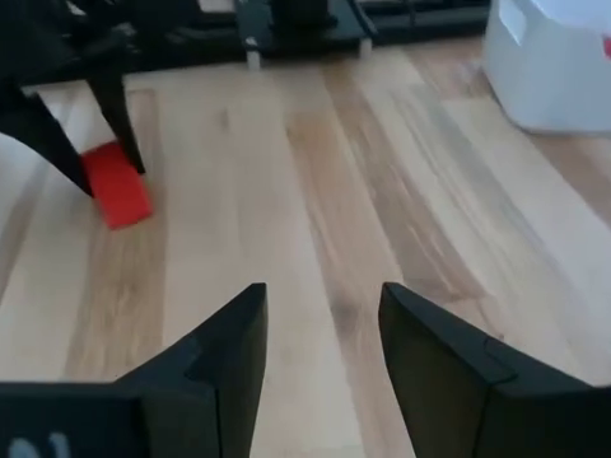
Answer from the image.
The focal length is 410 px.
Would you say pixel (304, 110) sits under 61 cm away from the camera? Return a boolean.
true
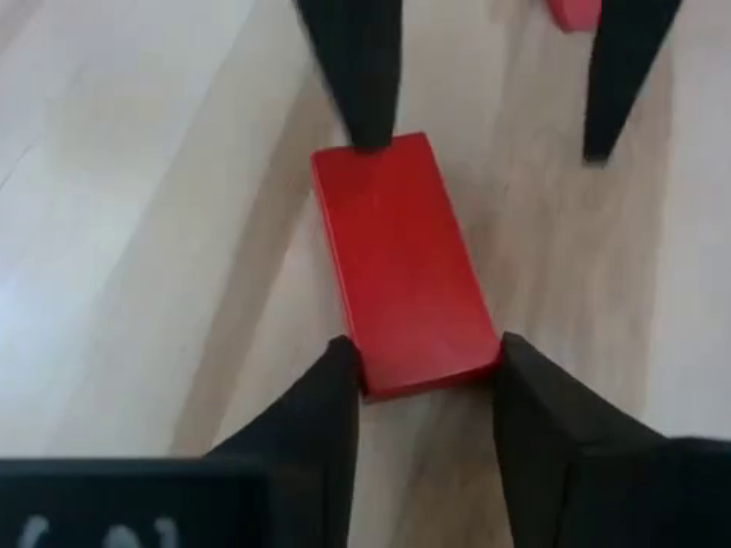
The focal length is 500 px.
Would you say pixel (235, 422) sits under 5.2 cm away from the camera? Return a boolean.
false
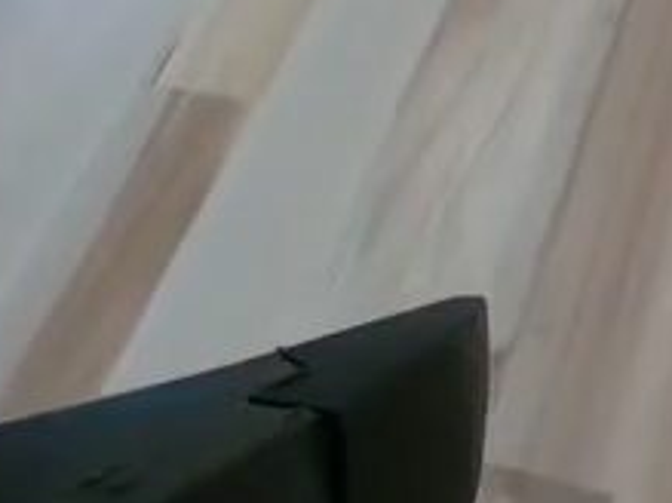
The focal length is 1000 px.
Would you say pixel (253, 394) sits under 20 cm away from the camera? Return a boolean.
true
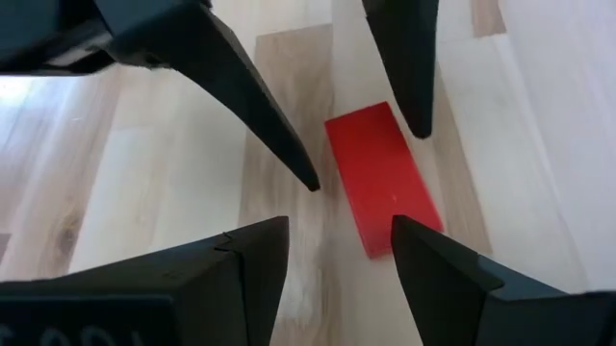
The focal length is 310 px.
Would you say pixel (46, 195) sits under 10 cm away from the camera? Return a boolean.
false
